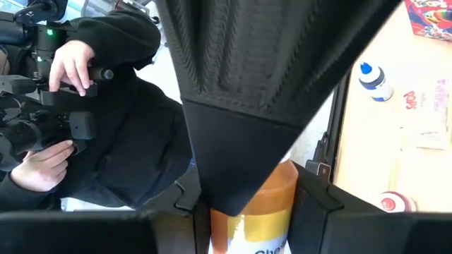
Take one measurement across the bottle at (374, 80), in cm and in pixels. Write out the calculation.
True span ≈ 3.8 cm
Endpoints: (364, 87), (384, 74)
Apparent span = √((384 − 364)² + (87 − 74)²) = 24 px
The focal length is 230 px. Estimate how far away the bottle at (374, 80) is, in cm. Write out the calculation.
Distance = focal length × true span / apparent span = 230 × 3.8 / 24 = 36.4 cm
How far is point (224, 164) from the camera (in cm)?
6.1
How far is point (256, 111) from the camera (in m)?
0.049
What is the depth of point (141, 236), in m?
0.035
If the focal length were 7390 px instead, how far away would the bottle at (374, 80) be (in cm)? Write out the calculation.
Distance = focal length × true span / apparent span = 7390 × 3.8 / 24 = 1170.1 cm
